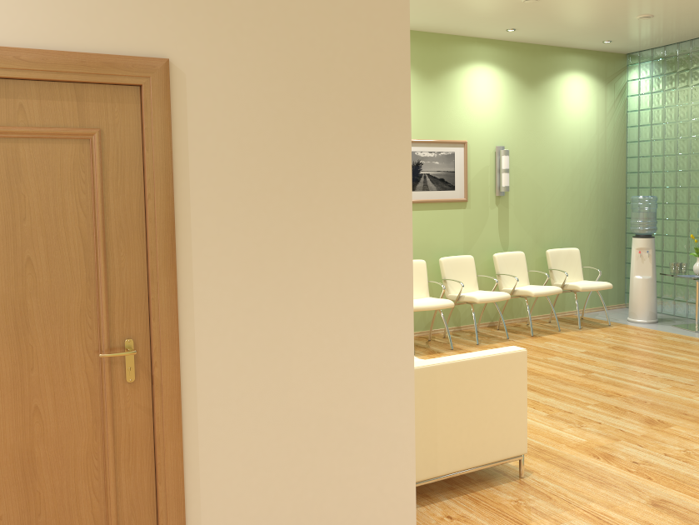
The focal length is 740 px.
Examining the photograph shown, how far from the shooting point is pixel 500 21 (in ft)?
24.7

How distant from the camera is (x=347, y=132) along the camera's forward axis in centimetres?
299

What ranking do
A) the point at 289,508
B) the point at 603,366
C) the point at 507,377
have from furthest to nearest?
the point at 603,366 > the point at 507,377 > the point at 289,508

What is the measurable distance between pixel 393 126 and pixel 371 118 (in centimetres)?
11

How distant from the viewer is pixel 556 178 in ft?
29.8

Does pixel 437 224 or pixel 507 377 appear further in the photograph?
pixel 437 224

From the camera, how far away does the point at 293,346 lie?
2.95 metres

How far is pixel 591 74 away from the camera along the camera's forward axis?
30.4 ft

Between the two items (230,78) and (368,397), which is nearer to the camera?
(230,78)

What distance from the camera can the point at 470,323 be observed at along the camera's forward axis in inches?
339

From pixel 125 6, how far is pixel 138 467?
163cm

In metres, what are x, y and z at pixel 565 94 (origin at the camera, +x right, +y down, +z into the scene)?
(2.68, -2.08, 9.06)

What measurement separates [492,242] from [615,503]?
5069 millimetres

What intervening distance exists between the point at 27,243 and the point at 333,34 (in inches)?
54.8

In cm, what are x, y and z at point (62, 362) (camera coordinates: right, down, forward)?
(-97, 34, 254)

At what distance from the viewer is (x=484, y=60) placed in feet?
27.6

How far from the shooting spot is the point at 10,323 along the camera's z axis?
8.04ft

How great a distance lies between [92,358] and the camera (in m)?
2.59

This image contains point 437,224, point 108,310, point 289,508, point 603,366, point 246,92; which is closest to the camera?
point 108,310

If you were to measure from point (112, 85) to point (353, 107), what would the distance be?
3.10 feet

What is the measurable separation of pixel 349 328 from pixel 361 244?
13.9 inches

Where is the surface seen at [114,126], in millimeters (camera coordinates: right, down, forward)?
(-811, -471, 2558)

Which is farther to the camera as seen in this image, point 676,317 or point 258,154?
point 676,317
